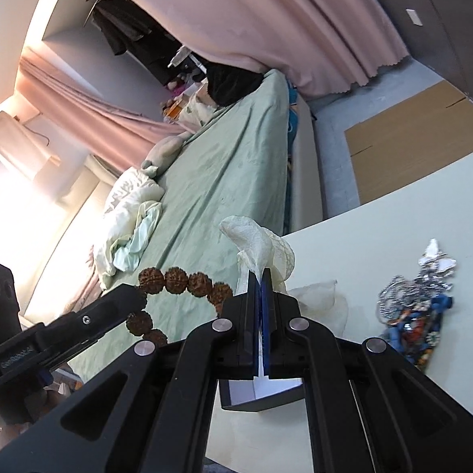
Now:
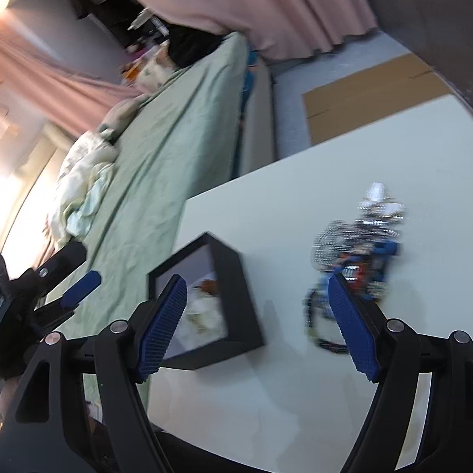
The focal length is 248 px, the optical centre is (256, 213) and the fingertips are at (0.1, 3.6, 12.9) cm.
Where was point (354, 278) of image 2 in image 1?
[413, 329]
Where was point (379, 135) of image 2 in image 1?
[432, 190]
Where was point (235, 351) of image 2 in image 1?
[296, 397]
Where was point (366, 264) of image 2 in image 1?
[425, 318]
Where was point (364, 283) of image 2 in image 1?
[423, 334]
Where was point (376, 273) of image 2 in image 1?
[432, 324]
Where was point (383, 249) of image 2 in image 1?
[439, 304]
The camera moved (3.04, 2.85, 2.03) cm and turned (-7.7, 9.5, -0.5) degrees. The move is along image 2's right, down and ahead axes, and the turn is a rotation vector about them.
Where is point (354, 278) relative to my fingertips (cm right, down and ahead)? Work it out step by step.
Match in image 1: (413, 329)
Lens distortion: too large to triangulate
Estimated depth ~ 17.1 cm
Right of the camera ~ 7.4 cm
Down from the camera ~ 4.8 cm
From the fingertips = (right, down, depth) - fingertips = (7.4, 4.8, 17.1) - (0.1, 3.6, 12.9) = (7.3, 1.2, 4.2) cm
Between the fingers? no
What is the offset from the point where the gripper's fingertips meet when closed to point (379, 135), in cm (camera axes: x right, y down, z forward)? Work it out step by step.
Match in image 1: (432, 190)
Lens distortion: too large to triangulate
Estimated depth ~ 25.0 cm
Right of the camera ~ 14.2 cm
Down from the camera ~ -9.0 cm
From the fingertips = (right, down, depth) - fingertips = (14.2, -9.0, 25.0) - (0.1, 3.6, 12.9) = (14.1, -12.6, 12.1) cm
Between the fingers? no
